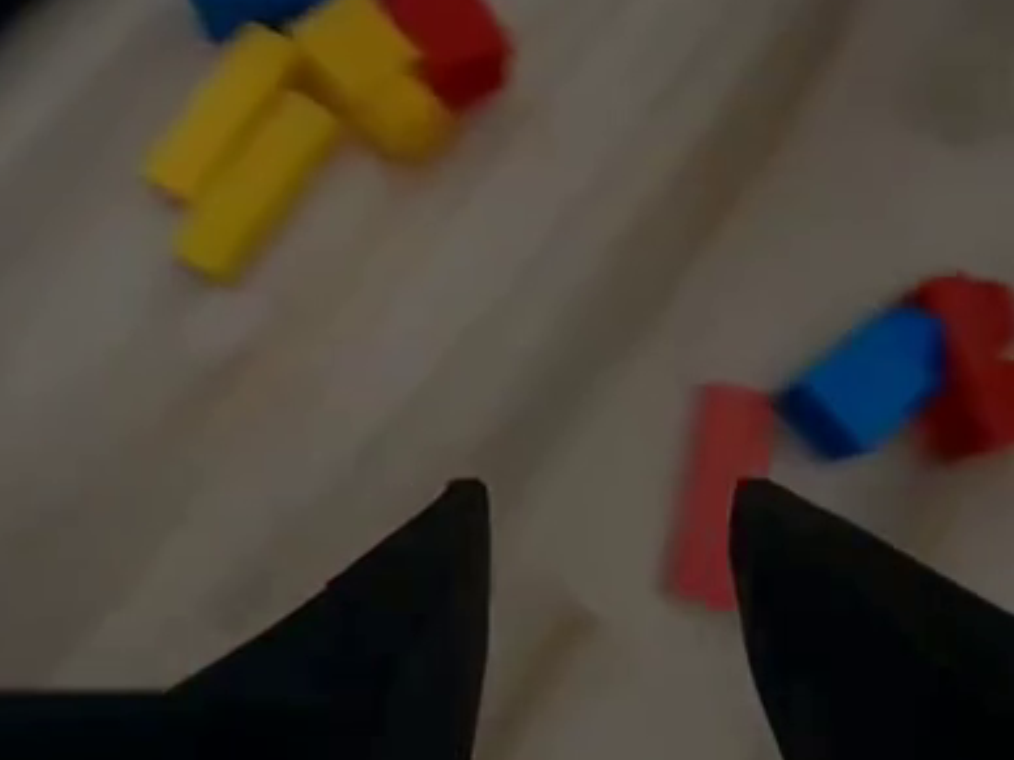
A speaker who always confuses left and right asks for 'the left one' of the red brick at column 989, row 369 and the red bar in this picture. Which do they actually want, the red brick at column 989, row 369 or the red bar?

The red brick

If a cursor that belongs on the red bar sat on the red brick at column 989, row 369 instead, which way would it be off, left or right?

Right

